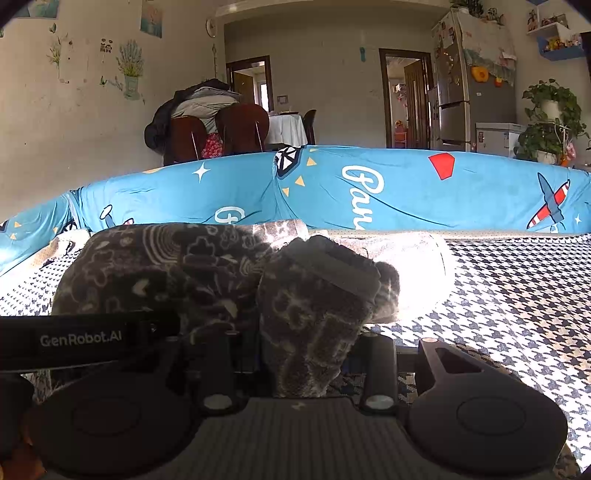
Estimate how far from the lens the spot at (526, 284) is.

31.3 cm.

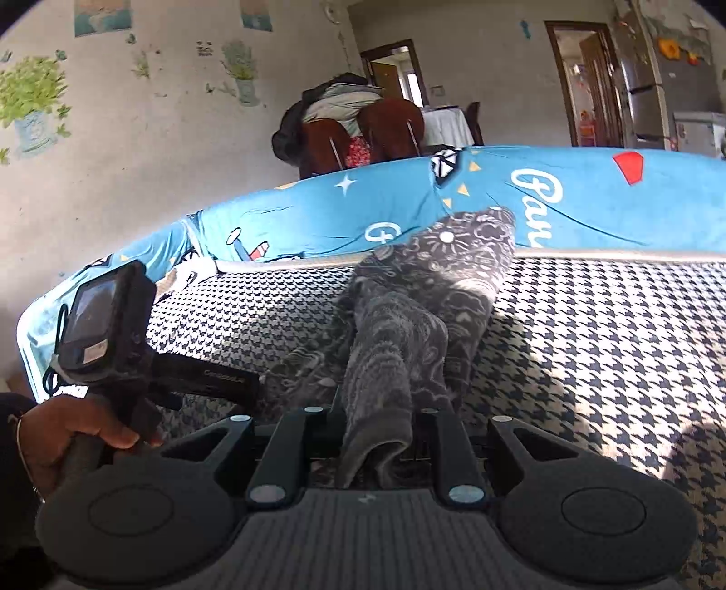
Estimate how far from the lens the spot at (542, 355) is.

30.0 cm.

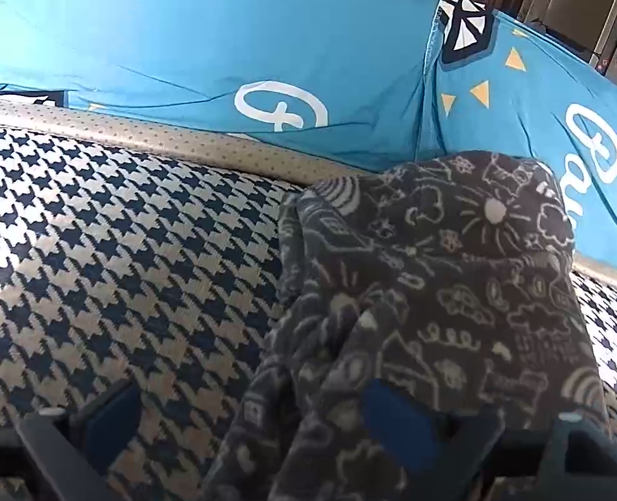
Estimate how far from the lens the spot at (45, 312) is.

22.1 cm.

